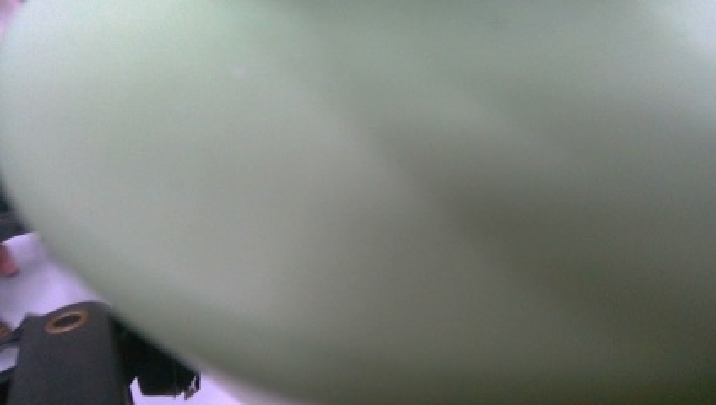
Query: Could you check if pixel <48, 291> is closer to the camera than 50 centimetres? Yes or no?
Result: yes
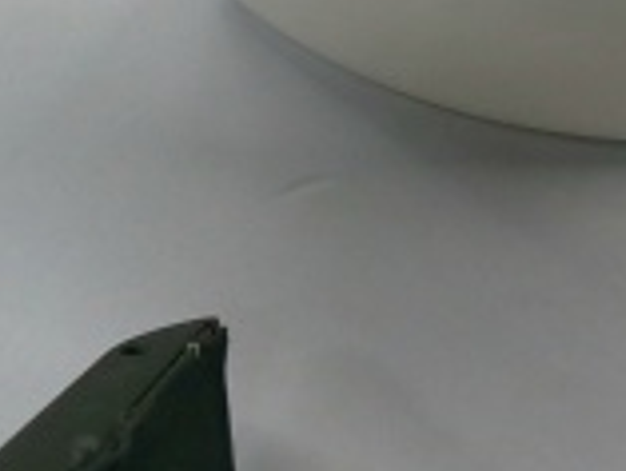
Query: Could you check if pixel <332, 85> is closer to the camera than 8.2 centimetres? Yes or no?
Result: no
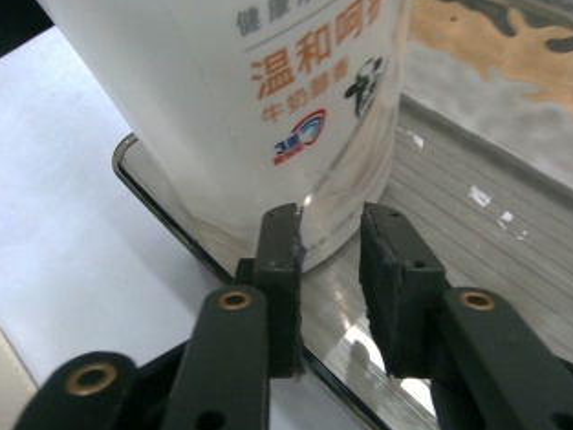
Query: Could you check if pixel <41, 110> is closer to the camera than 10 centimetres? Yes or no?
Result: no
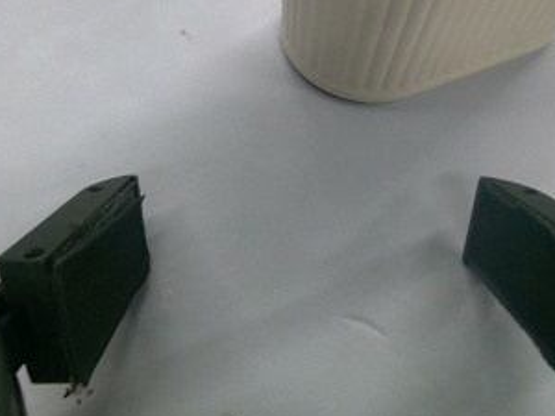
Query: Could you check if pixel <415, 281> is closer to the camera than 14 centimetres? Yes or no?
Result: yes
